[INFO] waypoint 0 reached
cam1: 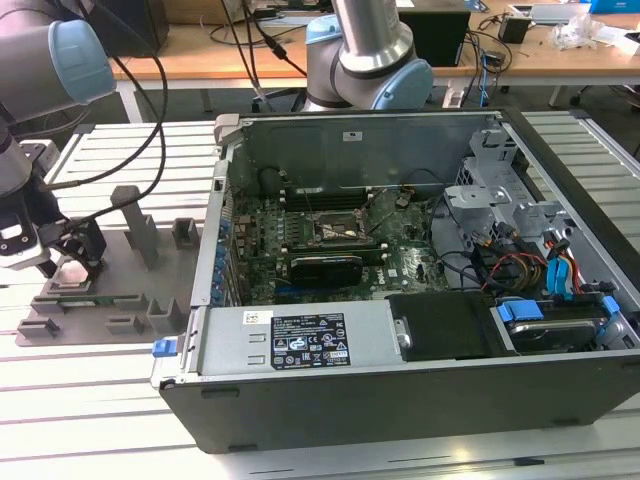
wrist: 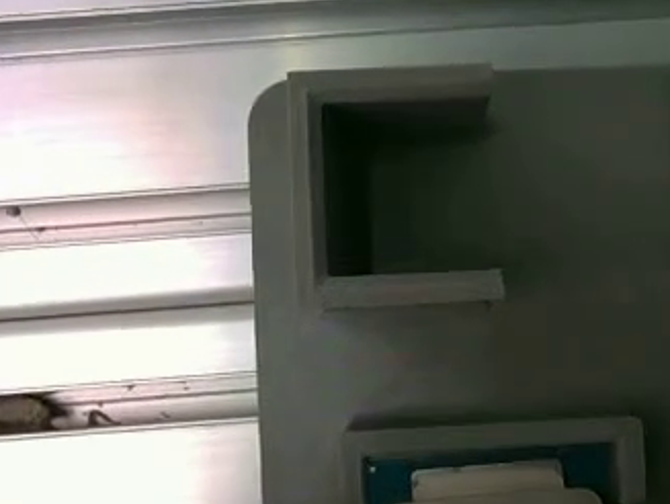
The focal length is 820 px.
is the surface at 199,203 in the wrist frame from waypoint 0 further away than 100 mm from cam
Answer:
Yep.
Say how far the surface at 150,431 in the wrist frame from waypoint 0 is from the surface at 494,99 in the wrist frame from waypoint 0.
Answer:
It's about 100 mm.
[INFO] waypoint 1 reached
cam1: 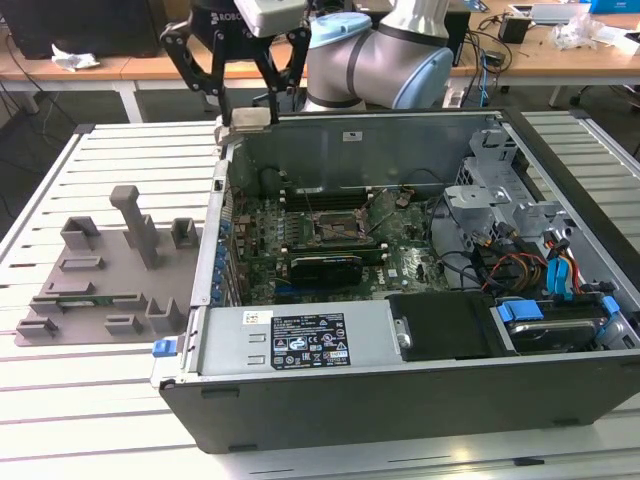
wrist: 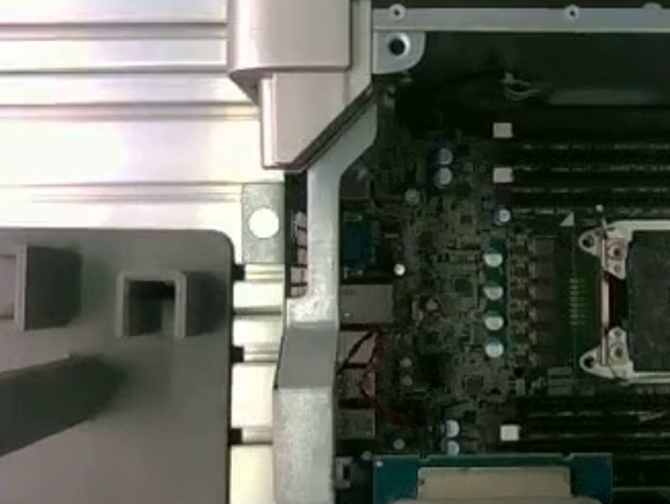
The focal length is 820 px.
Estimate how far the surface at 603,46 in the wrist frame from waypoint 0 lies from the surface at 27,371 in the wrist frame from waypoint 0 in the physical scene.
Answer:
That's roughly 142 mm.
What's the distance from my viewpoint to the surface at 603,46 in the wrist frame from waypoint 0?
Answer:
It's about 170 mm away.
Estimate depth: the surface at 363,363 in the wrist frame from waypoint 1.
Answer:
I'd estimate 356 mm.
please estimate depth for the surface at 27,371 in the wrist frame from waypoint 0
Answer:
It's 182 mm away.
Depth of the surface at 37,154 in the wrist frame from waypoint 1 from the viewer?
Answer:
Around 417 mm.
